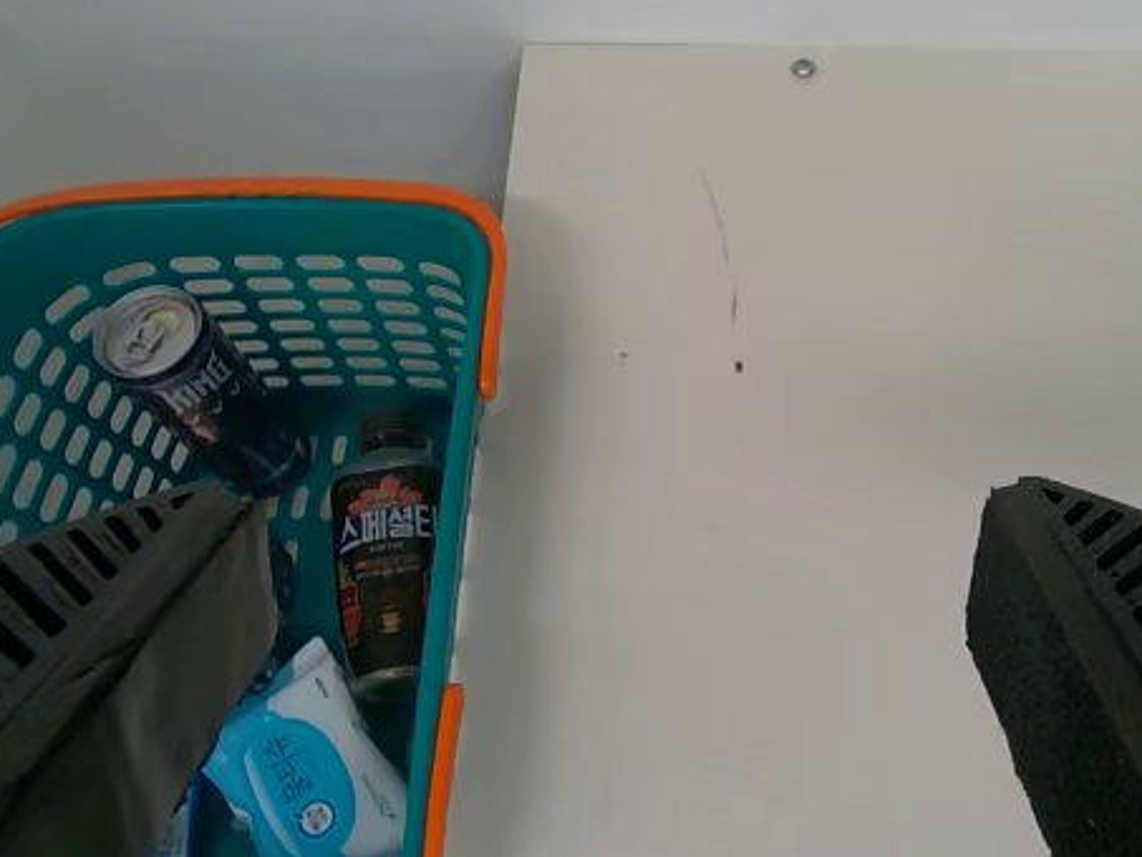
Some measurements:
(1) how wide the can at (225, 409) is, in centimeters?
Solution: About 5.1cm.
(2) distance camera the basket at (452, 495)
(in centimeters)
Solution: About 40.1cm.
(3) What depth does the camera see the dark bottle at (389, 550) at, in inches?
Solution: Maybe 20.7in.
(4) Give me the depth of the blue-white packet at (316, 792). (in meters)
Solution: Somewhere near 0.483m.
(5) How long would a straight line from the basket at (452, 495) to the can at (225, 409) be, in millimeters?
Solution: About 201mm, straight-line.
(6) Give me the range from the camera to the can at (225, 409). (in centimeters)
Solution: Approximately 52.6cm.
